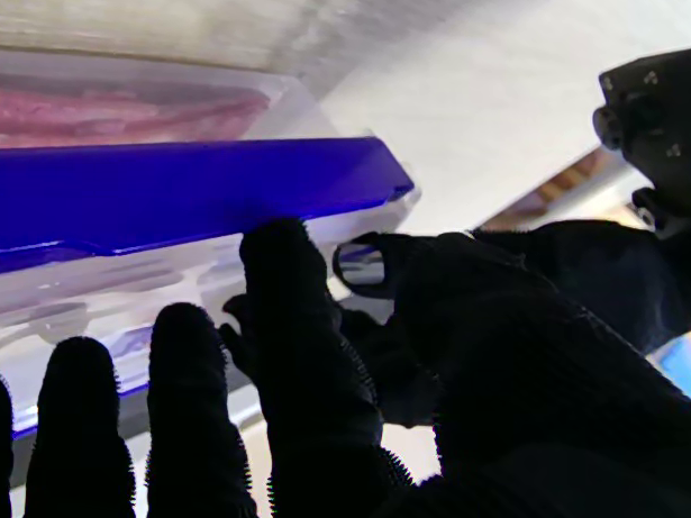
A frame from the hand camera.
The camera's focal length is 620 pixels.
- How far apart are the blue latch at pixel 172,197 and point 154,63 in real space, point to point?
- approximately 0.074 metres
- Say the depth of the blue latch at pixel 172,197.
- approximately 0.138 metres
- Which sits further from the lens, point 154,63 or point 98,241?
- point 154,63
